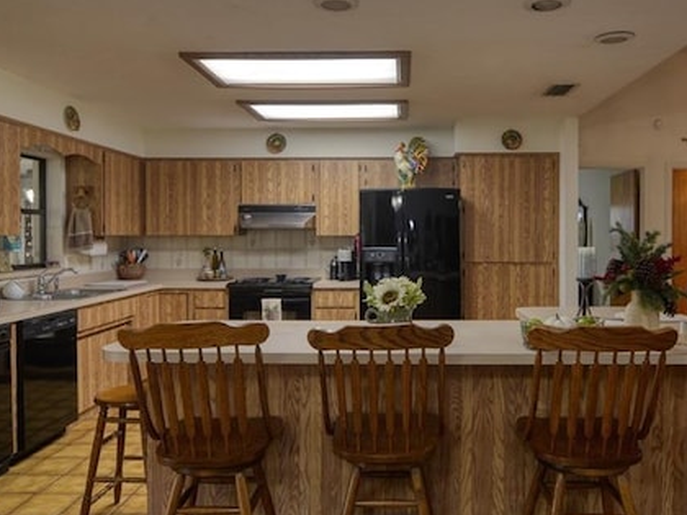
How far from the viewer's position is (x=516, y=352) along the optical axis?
7.34 ft

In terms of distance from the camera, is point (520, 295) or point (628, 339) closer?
point (628, 339)

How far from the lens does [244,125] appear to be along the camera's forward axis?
565 centimetres

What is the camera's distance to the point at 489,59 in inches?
134

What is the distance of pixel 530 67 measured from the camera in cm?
355

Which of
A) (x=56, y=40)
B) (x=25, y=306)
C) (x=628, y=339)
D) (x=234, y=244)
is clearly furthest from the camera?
(x=234, y=244)

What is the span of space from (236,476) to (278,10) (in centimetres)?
197

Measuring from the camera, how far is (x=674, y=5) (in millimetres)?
2486

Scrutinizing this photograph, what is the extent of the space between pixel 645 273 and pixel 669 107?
4188 millimetres

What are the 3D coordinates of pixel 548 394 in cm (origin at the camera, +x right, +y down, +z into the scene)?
(84, 56, 238)

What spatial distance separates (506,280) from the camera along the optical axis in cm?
520

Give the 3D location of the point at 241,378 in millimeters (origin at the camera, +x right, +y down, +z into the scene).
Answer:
(-347, 416, 2125)

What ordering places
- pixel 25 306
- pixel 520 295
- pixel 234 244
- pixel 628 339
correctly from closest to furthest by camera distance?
pixel 628 339 → pixel 25 306 → pixel 520 295 → pixel 234 244

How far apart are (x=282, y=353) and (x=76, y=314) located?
94.1 inches

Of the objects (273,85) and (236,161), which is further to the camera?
(236,161)

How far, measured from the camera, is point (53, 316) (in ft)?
12.7

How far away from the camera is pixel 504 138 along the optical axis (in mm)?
5130

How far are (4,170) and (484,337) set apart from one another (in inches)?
126

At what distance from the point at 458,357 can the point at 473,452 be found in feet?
1.61

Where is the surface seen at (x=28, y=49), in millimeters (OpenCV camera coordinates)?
(-1766, -1178, 3480)

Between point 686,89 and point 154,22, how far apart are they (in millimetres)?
5064

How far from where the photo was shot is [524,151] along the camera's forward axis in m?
5.13

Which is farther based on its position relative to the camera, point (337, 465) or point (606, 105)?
point (606, 105)
